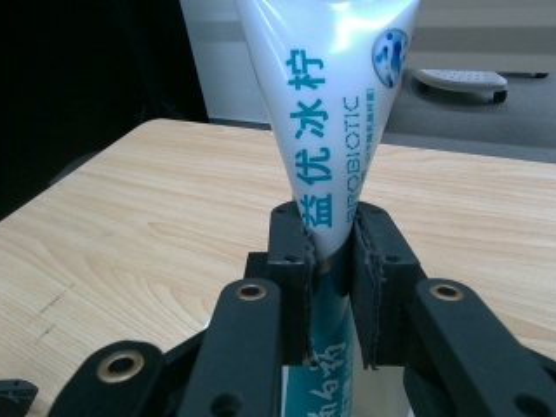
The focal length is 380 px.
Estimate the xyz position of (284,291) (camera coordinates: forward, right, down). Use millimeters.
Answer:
(77, 1, 17)

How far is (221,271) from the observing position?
0.944 ft

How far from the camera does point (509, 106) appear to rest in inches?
64.45

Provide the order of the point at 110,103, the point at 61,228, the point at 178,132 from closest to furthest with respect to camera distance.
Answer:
1. the point at 61,228
2. the point at 178,132
3. the point at 110,103

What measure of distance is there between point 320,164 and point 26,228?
385mm

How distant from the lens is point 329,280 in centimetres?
9.3

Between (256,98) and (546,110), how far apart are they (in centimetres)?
124.8

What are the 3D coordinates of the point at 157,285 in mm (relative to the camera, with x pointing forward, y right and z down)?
(286, -90, 58)

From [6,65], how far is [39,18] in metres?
0.172

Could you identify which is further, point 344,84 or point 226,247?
point 226,247

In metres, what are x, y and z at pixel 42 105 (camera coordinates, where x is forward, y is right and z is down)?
(1.228, -0.750, -0.330)

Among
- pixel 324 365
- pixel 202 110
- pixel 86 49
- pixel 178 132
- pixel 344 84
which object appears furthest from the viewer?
pixel 202 110

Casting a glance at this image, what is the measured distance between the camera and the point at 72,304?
285 millimetres

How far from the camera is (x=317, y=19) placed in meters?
0.069

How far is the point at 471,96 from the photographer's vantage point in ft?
5.757

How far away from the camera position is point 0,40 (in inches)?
42.45

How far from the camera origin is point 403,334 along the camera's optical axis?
0.076 m

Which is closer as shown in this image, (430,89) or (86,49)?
(86,49)

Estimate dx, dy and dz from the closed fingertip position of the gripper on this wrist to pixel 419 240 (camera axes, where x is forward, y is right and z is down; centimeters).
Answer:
(17.2, 9.5, 1.8)

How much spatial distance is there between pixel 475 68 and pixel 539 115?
587 mm

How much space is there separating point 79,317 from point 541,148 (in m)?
1.597

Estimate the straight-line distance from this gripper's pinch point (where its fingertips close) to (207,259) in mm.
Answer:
203

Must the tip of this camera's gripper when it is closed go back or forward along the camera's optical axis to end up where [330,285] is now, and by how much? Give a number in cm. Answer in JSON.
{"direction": "back", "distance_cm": 1.9}

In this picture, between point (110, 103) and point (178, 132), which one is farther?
point (110, 103)

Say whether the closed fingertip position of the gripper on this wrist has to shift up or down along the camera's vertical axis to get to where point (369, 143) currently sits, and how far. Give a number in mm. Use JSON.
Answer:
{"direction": "up", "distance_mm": 20}

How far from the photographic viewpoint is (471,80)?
5.476 feet

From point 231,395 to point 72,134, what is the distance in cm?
150.3
